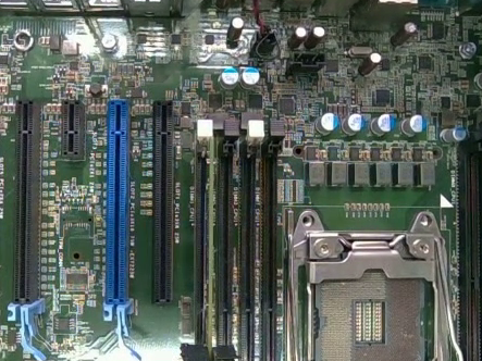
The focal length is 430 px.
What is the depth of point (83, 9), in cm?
19.7
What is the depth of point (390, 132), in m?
0.204
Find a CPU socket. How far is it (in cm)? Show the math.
Location: (371, 341)
Endpoints: (285, 319), (454, 322)
Size in pixels = √((454 − 285)² + (322 − 319)²) = 169 px
Real size ≈ 8.0 cm
Depth = focal length × real size ÷ size in pixels = 430 × 8.0 ÷ 169 = 20.4 cm
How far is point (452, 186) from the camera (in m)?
0.204
